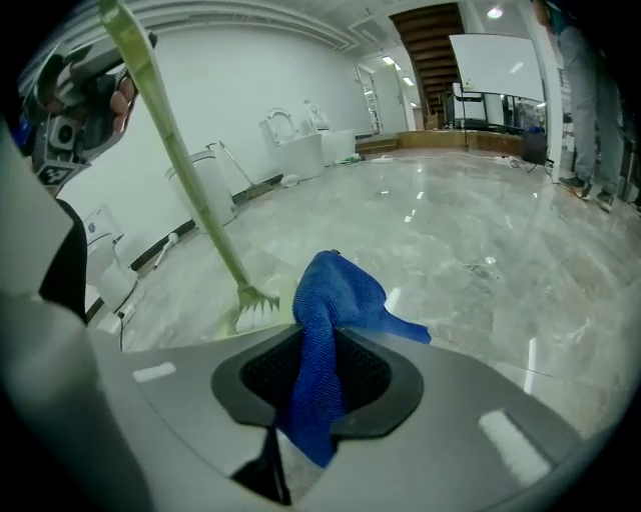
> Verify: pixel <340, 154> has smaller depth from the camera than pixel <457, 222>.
no
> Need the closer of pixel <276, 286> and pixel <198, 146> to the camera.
Pixel <276, 286>, I think.
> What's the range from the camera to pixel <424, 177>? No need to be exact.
Pixel <424, 177> sits about 631 mm away.
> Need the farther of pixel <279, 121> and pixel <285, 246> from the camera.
I'd go with pixel <279, 121>.
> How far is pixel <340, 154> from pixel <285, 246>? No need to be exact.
roughly 1763 mm
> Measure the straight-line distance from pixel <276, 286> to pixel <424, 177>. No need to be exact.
Around 829 mm.
